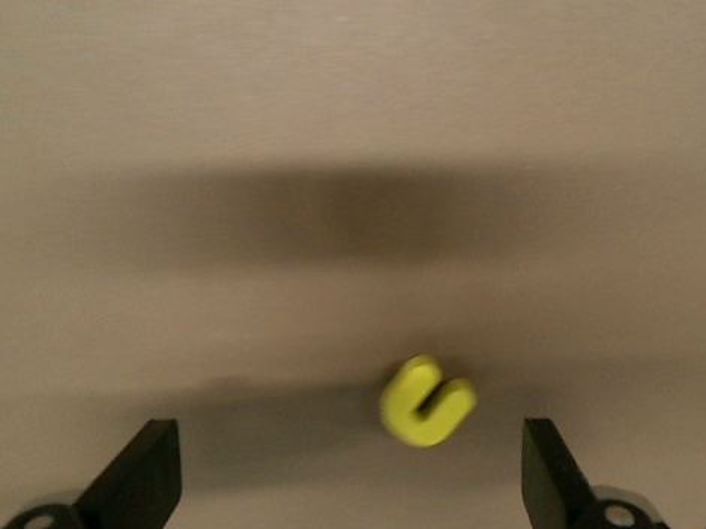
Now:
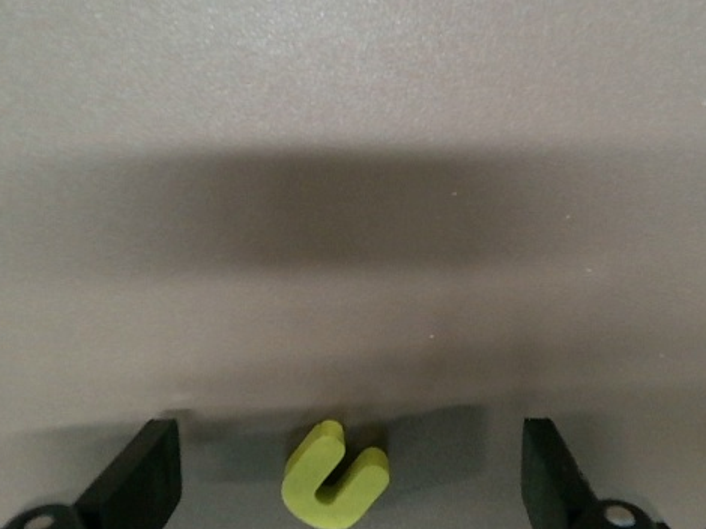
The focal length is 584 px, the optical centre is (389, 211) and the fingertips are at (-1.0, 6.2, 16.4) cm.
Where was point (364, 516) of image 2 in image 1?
[448, 436]
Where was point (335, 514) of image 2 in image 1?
[428, 431]
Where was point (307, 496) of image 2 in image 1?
[405, 415]
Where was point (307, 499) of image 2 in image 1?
[405, 417]
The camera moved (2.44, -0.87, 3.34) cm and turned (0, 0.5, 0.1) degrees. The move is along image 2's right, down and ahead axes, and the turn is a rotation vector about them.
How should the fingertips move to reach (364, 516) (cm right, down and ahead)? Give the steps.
Same point in image 1: (448, 436)
Lens distortion: small
Without the rotation = (448, 436) rotated by (0, -0.5, -0.1) degrees = (443, 436)
Shift in y = 436 − 516 = -80 px
Pixels from centre = 436 − 211 = 225 px
Depth = (focal length × move down − pixels from centre × move ahead) / shift = (584 × (-0.87) − 225 × 3.34) / (-80) = (-508.08 − 751.5) / (-80) = -1259.58 / (-80) = 15.7 cm
Right of the camera = (x − centre x) × depth / focal length = (364 − 389) × 15.7 / 584 = -0.7 cm
Down from the camera = (y − centre y) × depth / focal length = (516 − 211) × 15.7 / 584 = 8.2 cm
From the fingertips = (right, down, depth) − fingertips = (-0.7, 8.2, 15.7) − (-1.0, 6.2, 16.4) = (0.3, 2.0, -0.7) cm
Would closing now pinch that exact spot? no
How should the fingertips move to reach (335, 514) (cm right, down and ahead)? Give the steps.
Same point in image 1: (428, 431)
Lens distortion: small
Without the rotation = (428, 431) rotated by (0, -0.5, -0.1) degrees = (423, 431)
Shift in x = 423 − 335 = 88 px
Pixels from centre = 423 − 389 = 34 px
Depth = (focal length × move right − pixels from centre × move ahead) / shift = (584 × 2.44 − 34 × 3.34) / 88 = (1424.96 − 113.56) / 88 = 1311.4 / 88 = 14.9 cm
Right of the camera = (x − centre x) × depth / focal length = (335 − 389) × 14.9 / 584 = -1.4 cm
Down from the camera = (y − centre y) × depth / focal length = (514 − 211) × 14.9 / 584 = 7.7 cm
From the fingertips = (right, down, depth) − fingertips = (-1.4, 7.7, 14.9) − (-1.0, 6.2, 16.4) = (-0.4, 1.5, -1.5) cm
Would closing now pinch that exact spot? maybe
